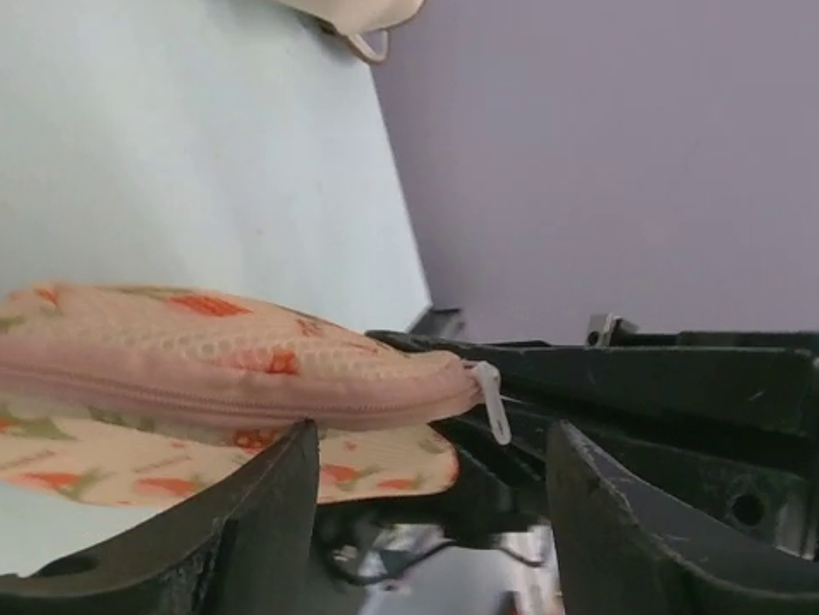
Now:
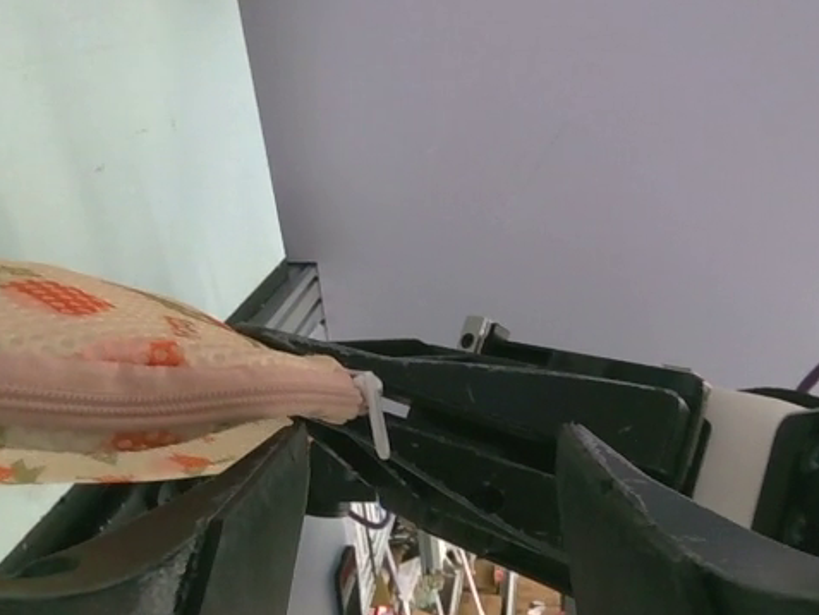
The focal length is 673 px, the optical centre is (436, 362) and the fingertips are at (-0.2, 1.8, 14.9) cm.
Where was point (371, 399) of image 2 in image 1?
[487, 387]
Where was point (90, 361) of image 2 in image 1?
[223, 367]
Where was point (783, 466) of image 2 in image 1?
out of view
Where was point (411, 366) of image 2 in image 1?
[528, 354]
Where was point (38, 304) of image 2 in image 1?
[190, 311]
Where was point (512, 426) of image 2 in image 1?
[636, 399]
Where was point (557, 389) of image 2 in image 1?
[678, 363]
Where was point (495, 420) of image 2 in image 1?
[617, 394]
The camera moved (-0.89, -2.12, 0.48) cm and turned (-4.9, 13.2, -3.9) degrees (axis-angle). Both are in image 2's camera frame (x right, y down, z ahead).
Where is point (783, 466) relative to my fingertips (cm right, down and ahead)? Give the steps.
Match in image 1: out of view, so can't triangulate
Estimated depth ≈ 17.9 cm
Right of the camera = (x - centre x) × depth / focal length = (783 - 436) × 17.9 / 673 = 9.2 cm
Down from the camera = (y - centre y) × depth / focal length = (466 - 362) × 17.9 / 673 = 2.8 cm
From the fingertips = (right, down, depth) - fingertips = (9.2, 2.8, 17.9) - (-0.2, 1.8, 14.9) = (9.4, 1.0, 3.0) cm
If I closed now, would that point be between the fingertips? no
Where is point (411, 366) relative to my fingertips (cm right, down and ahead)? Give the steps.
Match in image 1: (528, 354)
Lens distortion: small
With the camera's turn undone = (528, 354) rotated by (4.9, -13.2, 3.9) degrees = (375, 297)
Shift in y = 297 - 366 = -69 px
Pixels from centre = 297 - 362 = -65 px
Depth = (focal length × move down - pixels from centre × move ahead) / shift = (673 × (-2.12) - (-65) × 0.48) / (-69) = (-1426.76 - (-31.2)) / (-69) = -1395.56 / (-69) = 20.2 cm
Right of the camera = (x - centre x) × depth / focal length = (411 - 436) × 20.2 / 673 = -0.8 cm
Down from the camera = (y - centre y) × depth / focal length = (366 - 362) × 20.2 / 673 = 0.1 cm
From the fingertips = (right, down, depth) - fingertips = (-0.8, 0.1, 20.2) - (-0.2, 1.8, 14.9) = (-0.6, -1.7, 5.3) cm
If I closed now, would that point be between the fingertips? no
